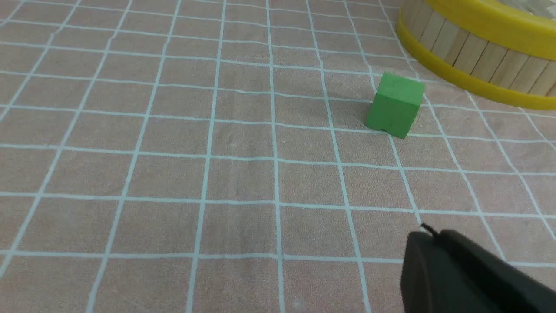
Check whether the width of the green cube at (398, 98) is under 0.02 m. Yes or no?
No
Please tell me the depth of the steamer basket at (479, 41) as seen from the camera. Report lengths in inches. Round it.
The steamer basket at (479, 41) lies at roughly 14 in from the camera.
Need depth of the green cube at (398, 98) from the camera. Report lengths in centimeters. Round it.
From where the picture was taken, the green cube at (398, 98) is about 31 cm away.
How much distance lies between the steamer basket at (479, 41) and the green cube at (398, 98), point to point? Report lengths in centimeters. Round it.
A straight line from the steamer basket at (479, 41) to the green cube at (398, 98) would be 12 cm long.
